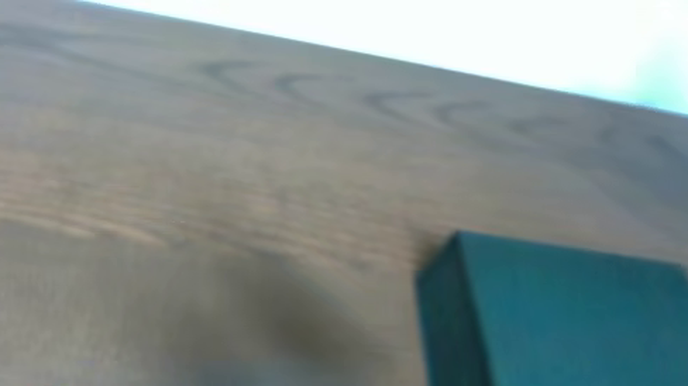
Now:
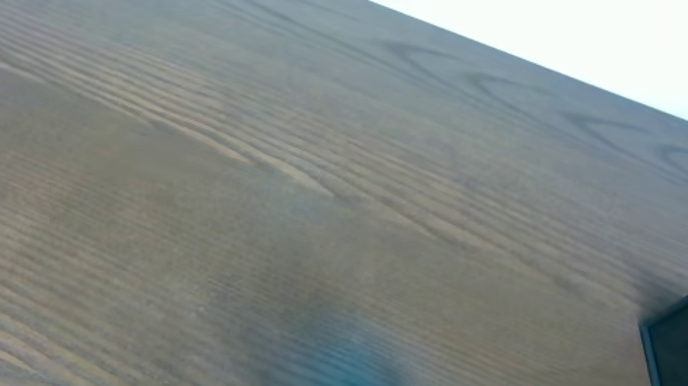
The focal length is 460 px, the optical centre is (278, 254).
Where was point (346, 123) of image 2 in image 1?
[171, 167]
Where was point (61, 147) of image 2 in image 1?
out of view
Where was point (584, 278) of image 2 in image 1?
[373, 254]
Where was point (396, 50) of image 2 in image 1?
[210, 70]
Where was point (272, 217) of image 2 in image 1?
[121, 280]
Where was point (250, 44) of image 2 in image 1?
[72, 106]
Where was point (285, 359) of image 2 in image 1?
out of view
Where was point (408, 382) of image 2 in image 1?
[242, 383]
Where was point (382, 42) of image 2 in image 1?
[196, 66]
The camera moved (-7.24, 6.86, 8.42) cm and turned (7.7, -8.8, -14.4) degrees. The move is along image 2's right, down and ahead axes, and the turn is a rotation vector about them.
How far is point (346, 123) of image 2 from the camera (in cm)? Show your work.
In image 1: (171, 167)
Lens distortion: small
Corrected for the turn = (171, 167) rotated by (-7.7, 8.8, 14.4) degrees = (260, 216)
Shift in y = 216 - 123 = 93 px
Pixels from centre = 216 - 254 = -38 px
Depth = (focal length · move down - pixels from centre · move ahead) / shift = (460 · 6.86 - (-38) · 8.42) / 93 = (3155.6 - (-319.96)) / 93 = 3475.56 / 93 = 37.4 cm
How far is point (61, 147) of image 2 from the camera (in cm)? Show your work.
In image 1: out of view, so can't triangulate
Estimated depth ≈ 28.9 cm
